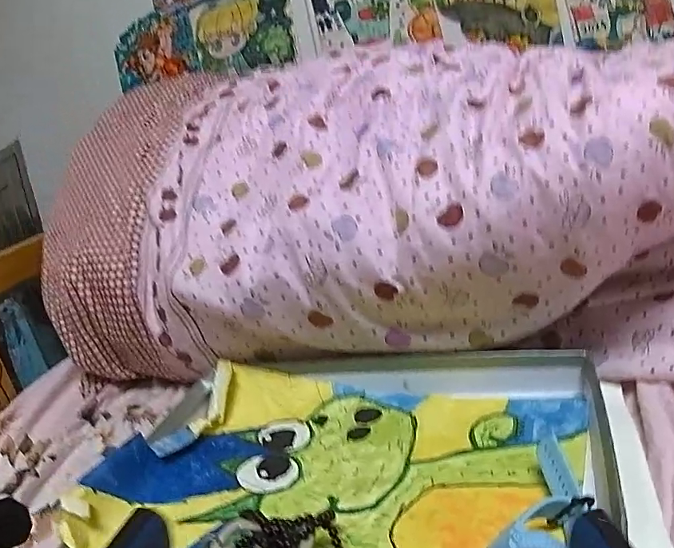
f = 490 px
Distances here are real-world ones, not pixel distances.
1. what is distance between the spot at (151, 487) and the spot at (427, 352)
251 mm
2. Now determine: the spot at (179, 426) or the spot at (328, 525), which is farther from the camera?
the spot at (179, 426)
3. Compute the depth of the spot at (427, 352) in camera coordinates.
389 mm
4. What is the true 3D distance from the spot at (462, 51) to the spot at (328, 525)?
453 mm
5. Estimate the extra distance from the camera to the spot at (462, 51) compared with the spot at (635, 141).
206 mm
